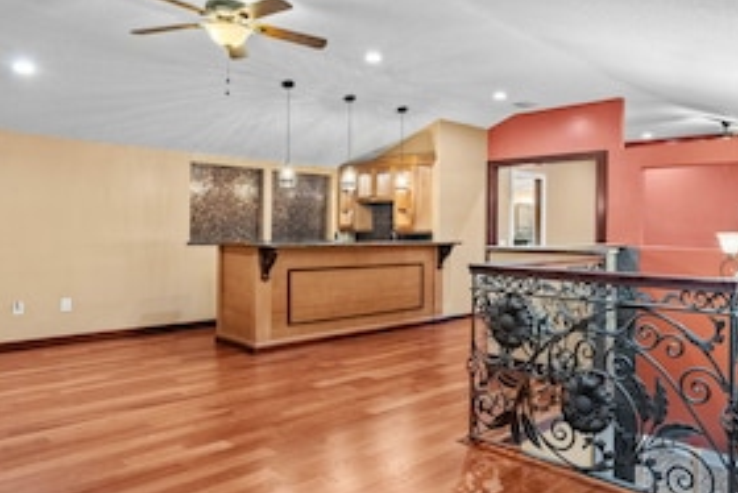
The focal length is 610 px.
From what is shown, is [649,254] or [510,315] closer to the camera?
[510,315]

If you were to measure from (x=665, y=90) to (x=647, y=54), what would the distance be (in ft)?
5.61

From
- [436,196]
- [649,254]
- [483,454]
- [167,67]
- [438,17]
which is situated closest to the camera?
[483,454]

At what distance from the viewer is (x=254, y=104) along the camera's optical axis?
21.7 ft

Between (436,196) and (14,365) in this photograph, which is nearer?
(14,365)

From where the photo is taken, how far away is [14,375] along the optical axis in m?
5.14

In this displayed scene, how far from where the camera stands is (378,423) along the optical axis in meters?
3.71

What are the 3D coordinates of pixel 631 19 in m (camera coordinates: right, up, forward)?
(1.39, 1.20, 3.03)

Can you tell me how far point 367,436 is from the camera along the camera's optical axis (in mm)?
3478

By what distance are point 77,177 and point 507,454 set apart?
5.35 m

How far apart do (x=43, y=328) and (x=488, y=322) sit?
16.2 ft

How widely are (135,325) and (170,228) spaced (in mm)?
1144

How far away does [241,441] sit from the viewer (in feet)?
11.3

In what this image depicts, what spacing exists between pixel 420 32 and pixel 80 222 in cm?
412

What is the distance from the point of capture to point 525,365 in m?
3.14

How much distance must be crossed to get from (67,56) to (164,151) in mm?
2115

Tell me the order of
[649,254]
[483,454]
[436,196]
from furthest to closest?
[436,196] → [649,254] → [483,454]

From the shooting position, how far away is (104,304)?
22.1ft

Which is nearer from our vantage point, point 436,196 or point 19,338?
point 19,338

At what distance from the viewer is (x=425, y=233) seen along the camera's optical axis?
7.80 metres

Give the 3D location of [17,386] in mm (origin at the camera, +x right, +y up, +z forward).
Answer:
(-2566, -1017, 4796)

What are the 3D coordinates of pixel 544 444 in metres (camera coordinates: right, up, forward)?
(0.89, -0.97, 2.97)

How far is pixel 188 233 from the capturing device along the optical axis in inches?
291
